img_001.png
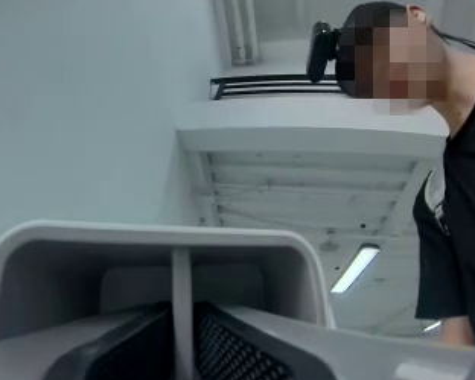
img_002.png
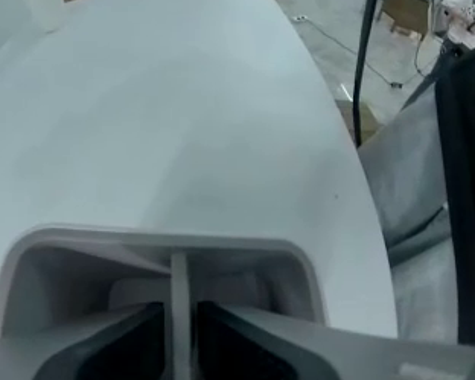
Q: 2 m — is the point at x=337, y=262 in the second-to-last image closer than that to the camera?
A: No.
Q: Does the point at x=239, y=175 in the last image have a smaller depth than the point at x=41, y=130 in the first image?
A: Yes.
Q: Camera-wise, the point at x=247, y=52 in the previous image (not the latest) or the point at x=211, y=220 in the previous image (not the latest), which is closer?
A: point at x=211, y=220 in the previous image (not the latest)
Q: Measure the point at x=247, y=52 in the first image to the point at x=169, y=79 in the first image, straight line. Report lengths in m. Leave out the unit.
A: 2.14
